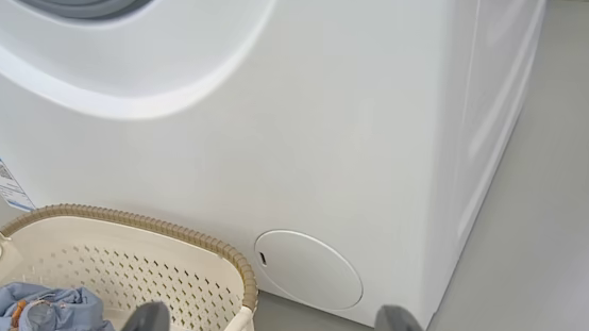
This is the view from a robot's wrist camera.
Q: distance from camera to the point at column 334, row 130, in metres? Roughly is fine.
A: About 0.34 metres.
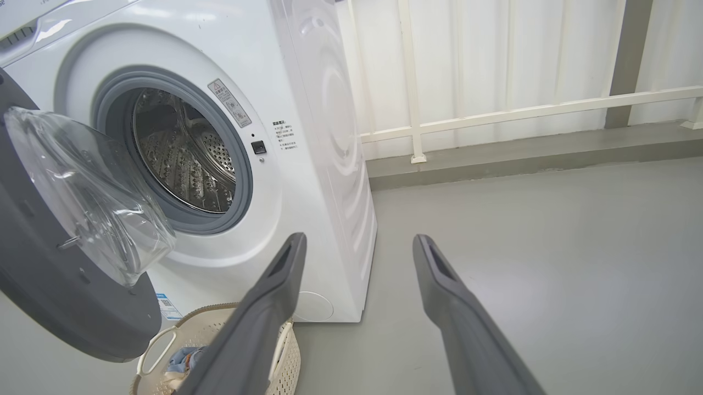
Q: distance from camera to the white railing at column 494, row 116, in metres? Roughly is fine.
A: About 1.11 metres.
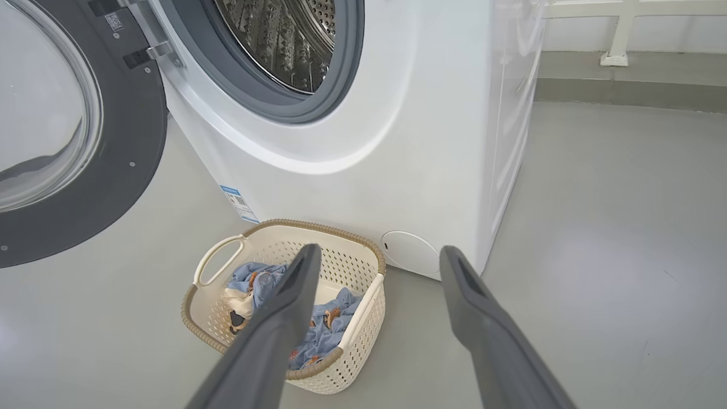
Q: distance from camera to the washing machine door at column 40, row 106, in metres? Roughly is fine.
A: About 0.39 metres.
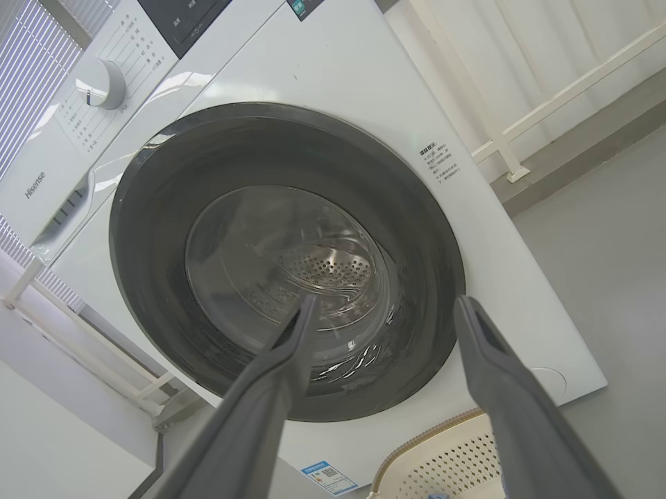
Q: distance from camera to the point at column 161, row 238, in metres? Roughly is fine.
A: About 0.47 metres.
